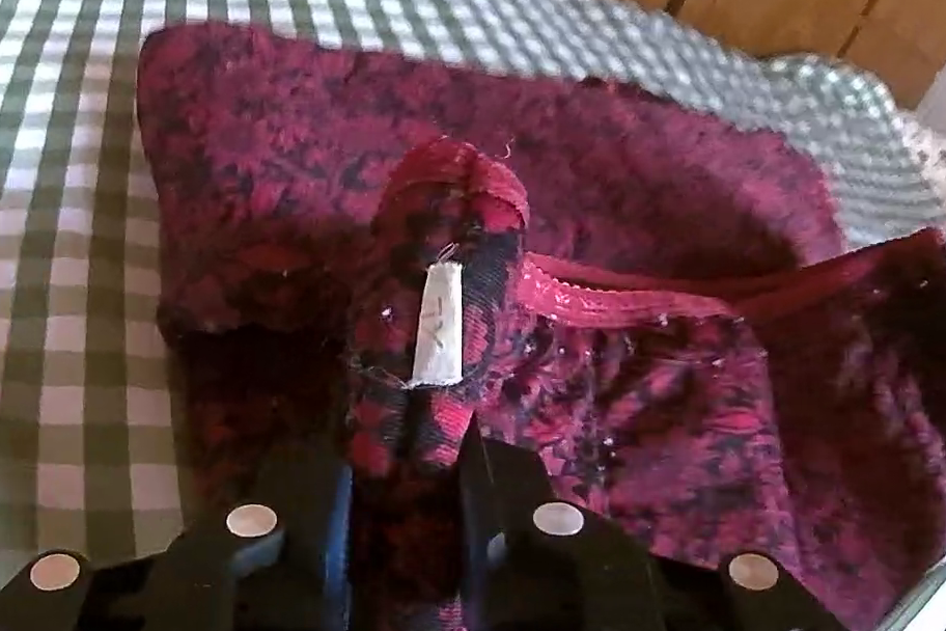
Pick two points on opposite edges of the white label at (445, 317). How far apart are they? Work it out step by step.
Actual size ≈ 2.1 cm
Edges: (432, 386), (456, 261)
Apparent size = √((456 − 432)² + (386 − 261)²) = 127 px
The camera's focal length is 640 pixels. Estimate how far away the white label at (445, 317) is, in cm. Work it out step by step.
Distance = focal length × actual size / apparent size = 640 × 2.1 / 127 = 10.6 cm
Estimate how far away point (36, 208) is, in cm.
24.2
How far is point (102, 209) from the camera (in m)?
0.253
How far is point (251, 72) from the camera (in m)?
0.262
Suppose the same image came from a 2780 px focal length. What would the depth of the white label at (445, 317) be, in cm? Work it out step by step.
Distance = focal length × actual size / apparent size = 2780 × 2.1 / 127 = 46.0 cm
